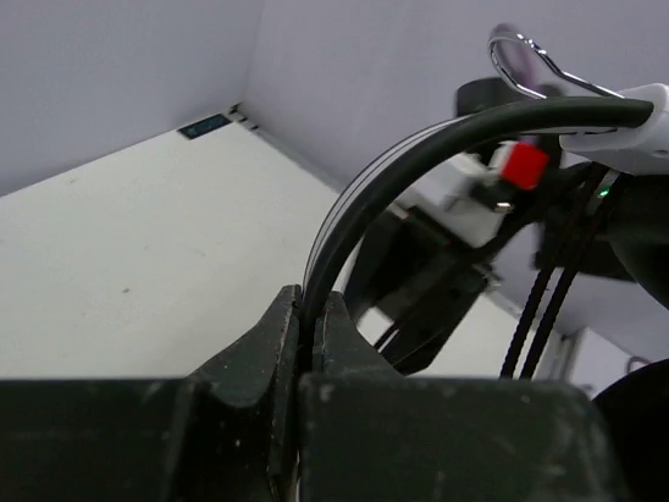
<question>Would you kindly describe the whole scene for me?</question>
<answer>Dark gripper jaws at the bottom hold a curved black band that arches up to a white piece on the right, with a bent metal wire and dark cords beside it. Behind it, out of focus, is black equipment with a red part. The background is a white tabletop with plain greyish walls around it.</answer>
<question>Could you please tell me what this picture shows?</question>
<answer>A dark gripper is holding a curved black band with a white end piece above a white surface, with blurry black machinery behind it.</answer>
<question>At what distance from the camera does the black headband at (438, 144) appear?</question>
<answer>11.5 cm</answer>
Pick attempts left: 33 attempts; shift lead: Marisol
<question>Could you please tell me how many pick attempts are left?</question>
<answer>33 attempts</answer>
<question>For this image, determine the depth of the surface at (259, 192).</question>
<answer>78.3 cm</answer>
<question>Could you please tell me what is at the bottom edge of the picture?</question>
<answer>Dark gripper jaws</answer>
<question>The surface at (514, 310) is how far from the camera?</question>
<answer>78.2 cm</answer>
